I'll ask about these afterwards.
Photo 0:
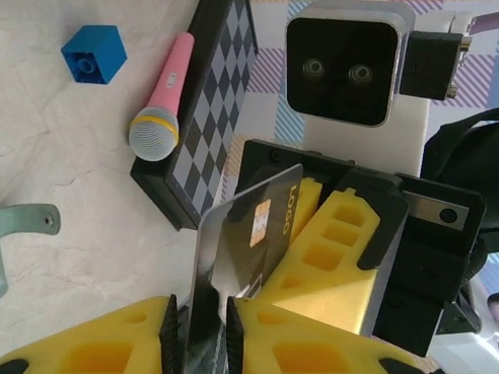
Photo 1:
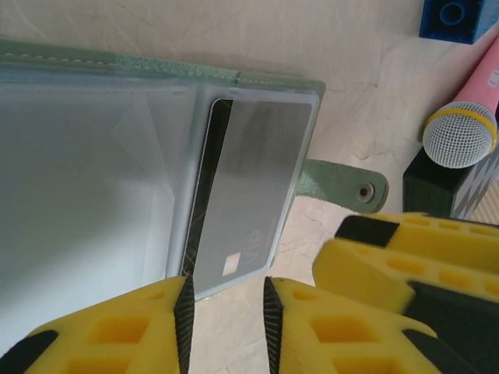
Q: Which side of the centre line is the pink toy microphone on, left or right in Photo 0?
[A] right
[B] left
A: B
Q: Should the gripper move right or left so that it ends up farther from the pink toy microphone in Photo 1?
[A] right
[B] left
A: B
